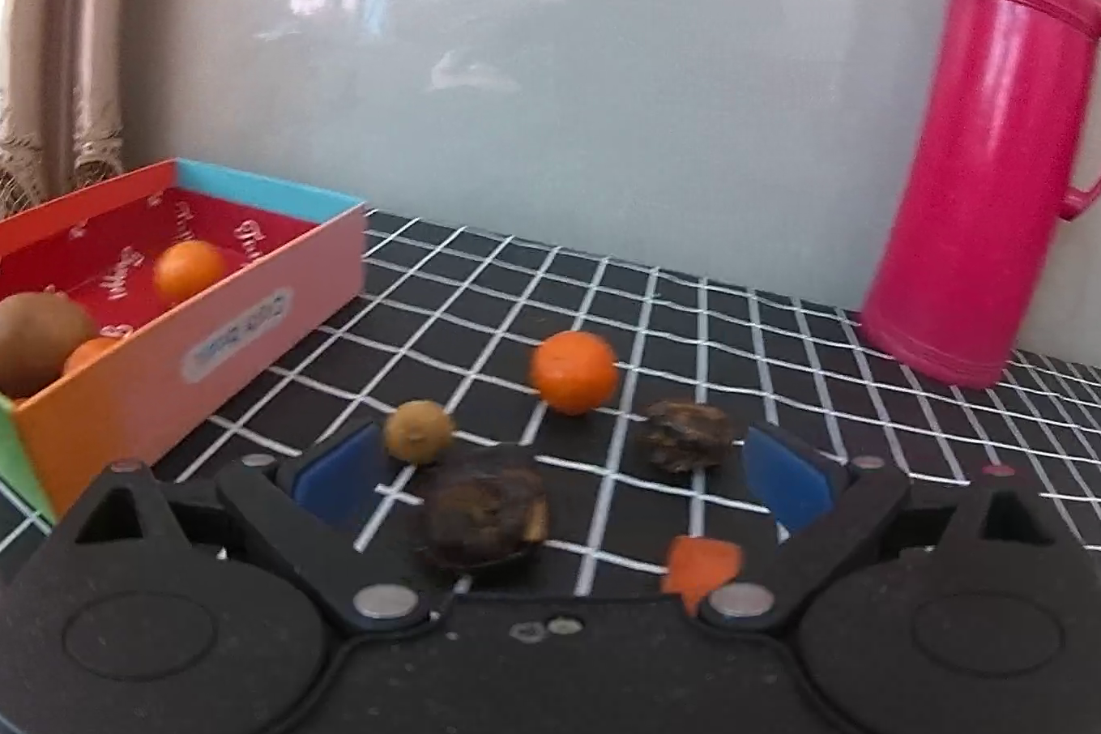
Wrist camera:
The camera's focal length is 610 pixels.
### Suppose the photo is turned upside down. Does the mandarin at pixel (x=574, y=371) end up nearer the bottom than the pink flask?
No

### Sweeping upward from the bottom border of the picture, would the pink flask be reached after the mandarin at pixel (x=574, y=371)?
Yes

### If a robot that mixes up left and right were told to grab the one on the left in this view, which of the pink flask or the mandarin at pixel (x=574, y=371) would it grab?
The pink flask

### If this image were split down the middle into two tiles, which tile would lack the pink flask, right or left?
Left

